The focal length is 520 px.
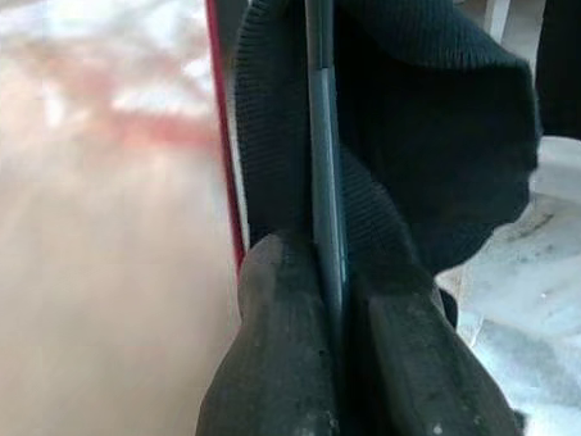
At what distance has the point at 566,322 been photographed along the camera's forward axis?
33.29 inches

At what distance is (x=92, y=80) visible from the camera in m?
0.204

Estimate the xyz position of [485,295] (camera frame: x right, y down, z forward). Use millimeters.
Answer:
(338, 135, 894)

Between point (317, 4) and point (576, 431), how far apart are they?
0.849 metres

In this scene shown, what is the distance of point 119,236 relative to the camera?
156 millimetres

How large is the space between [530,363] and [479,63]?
830 millimetres

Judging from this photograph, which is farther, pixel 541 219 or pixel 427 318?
pixel 541 219

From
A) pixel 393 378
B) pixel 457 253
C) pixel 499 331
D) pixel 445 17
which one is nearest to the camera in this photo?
pixel 393 378

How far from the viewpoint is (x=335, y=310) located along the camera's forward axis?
2.96 inches

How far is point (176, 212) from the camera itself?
15.6 centimetres

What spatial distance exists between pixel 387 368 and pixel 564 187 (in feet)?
3.586

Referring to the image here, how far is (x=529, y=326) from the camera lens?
849 millimetres

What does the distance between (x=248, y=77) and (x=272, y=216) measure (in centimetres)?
2.7

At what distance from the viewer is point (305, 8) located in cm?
9.5

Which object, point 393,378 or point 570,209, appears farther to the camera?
point 570,209

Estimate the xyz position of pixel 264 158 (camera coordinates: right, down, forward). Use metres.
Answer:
(-0.005, -0.012, 0.104)

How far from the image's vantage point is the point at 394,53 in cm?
10.5

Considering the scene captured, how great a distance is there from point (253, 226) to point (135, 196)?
0.221ft

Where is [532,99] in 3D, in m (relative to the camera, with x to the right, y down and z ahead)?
(0.051, -0.025, 0.111)

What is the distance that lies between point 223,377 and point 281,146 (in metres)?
0.055

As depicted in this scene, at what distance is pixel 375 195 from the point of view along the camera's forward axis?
108 millimetres

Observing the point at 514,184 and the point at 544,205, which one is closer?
the point at 514,184

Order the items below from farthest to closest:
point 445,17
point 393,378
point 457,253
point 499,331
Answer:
1. point 499,331
2. point 457,253
3. point 445,17
4. point 393,378
